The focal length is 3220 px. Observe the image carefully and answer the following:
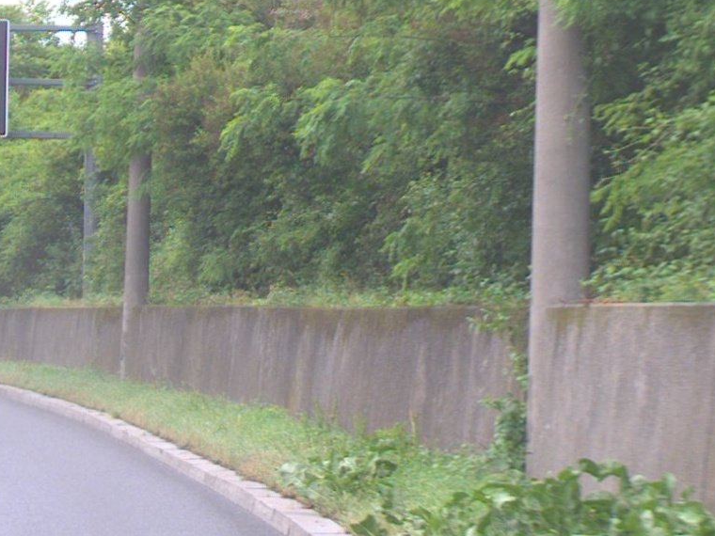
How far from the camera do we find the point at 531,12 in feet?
77.2

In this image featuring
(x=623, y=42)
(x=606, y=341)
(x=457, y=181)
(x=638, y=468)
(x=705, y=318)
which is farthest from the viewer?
(x=457, y=181)

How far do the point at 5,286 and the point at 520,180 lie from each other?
4377 cm

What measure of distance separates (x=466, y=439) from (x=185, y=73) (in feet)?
82.7

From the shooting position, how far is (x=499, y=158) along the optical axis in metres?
28.2

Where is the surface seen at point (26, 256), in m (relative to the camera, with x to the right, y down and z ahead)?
(-7.26, -0.27, 70.62)

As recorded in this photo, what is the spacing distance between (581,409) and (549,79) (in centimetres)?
433

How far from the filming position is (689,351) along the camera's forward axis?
678 inches

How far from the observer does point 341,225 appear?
4014cm

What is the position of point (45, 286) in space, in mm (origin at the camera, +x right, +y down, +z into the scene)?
(-6846, 389, 70578)

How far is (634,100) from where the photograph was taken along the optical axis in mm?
23789

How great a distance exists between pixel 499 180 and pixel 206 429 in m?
5.44

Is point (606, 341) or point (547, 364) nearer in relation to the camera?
point (606, 341)

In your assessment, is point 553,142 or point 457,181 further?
point 457,181

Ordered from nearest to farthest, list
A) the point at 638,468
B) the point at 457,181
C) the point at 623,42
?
the point at 638,468 → the point at 623,42 → the point at 457,181

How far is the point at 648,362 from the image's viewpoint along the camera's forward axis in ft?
59.7

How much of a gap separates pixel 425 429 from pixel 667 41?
5884 mm

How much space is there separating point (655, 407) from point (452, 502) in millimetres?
2495

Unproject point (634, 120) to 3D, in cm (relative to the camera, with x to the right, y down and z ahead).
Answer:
(200, -106, 2345)

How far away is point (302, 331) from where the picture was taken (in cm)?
3561

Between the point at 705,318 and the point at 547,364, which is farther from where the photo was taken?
the point at 547,364

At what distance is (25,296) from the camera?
68.8 m

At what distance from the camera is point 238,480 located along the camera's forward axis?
26837mm
